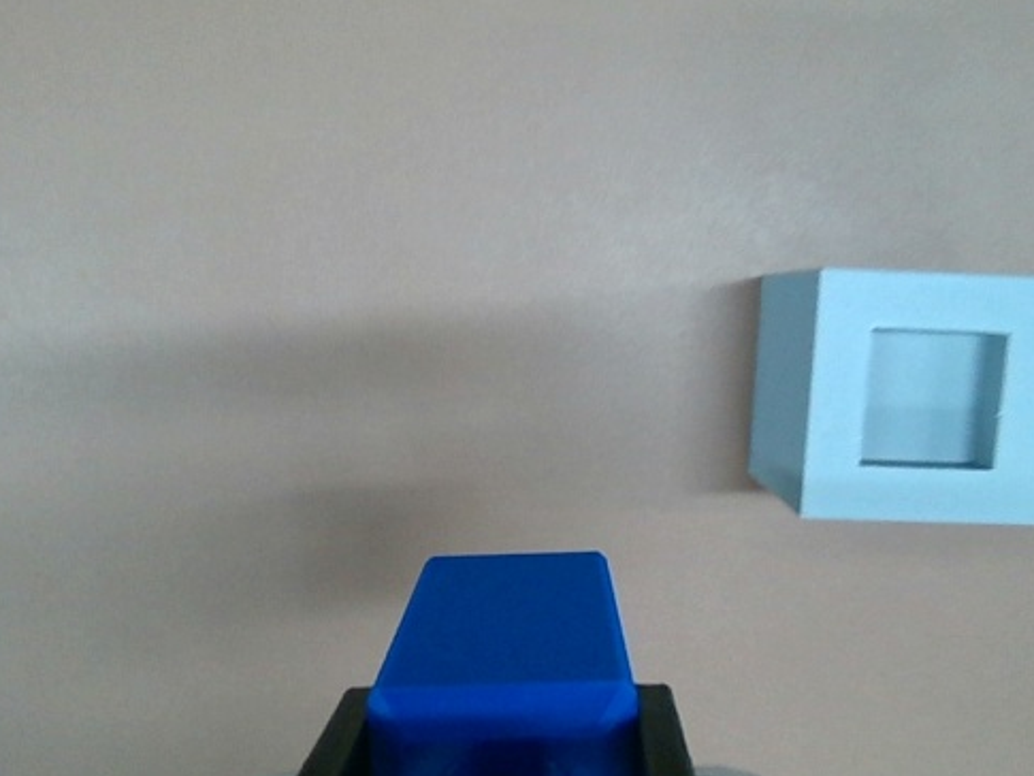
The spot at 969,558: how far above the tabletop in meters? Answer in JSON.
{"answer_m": 0.000}
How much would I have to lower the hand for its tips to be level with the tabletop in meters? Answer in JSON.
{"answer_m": 0.222}
